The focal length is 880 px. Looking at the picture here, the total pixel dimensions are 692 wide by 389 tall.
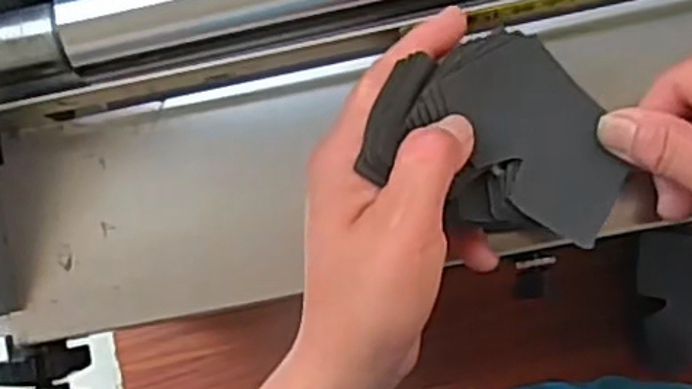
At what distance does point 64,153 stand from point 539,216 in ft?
0.727

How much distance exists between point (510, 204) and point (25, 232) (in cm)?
22.9

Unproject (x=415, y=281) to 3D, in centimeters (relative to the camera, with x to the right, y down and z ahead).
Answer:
(2.4, 3.1, 30.7)

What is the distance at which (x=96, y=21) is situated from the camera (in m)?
0.383

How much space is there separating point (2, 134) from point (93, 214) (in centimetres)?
5.8

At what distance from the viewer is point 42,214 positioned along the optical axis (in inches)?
16.49

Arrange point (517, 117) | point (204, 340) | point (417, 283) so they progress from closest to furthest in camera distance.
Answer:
point (417, 283)
point (517, 117)
point (204, 340)

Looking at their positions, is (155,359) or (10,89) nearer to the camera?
(10,89)

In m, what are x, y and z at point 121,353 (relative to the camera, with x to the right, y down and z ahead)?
(-0.153, 0.109, 0.604)

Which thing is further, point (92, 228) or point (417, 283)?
point (92, 228)

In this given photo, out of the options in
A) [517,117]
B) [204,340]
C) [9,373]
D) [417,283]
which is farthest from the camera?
[204,340]

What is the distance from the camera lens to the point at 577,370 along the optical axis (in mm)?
601

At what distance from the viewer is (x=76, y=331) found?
41.0cm

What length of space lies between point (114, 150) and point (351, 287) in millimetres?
161

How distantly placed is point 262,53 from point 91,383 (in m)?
0.304

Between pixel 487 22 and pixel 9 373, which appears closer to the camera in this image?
pixel 487 22

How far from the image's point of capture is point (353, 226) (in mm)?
311

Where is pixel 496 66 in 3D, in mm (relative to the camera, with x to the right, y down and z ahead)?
(59, -50, 351)

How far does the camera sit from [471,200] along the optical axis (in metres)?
0.351

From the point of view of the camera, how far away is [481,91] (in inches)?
13.68

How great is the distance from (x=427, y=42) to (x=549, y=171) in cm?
6.9

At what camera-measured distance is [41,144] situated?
0.419m

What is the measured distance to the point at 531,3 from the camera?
14.49 inches
